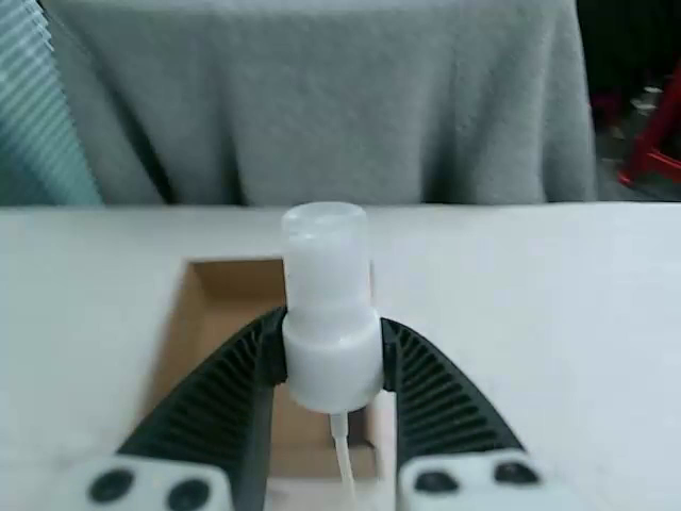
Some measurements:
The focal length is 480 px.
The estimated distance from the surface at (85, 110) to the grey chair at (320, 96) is 25 centimetres.
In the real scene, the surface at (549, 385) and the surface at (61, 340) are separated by 42 centimetres, point to point.
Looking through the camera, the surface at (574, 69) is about 45 centimetres away.
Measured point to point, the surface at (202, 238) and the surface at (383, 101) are 24 centimetres apart.
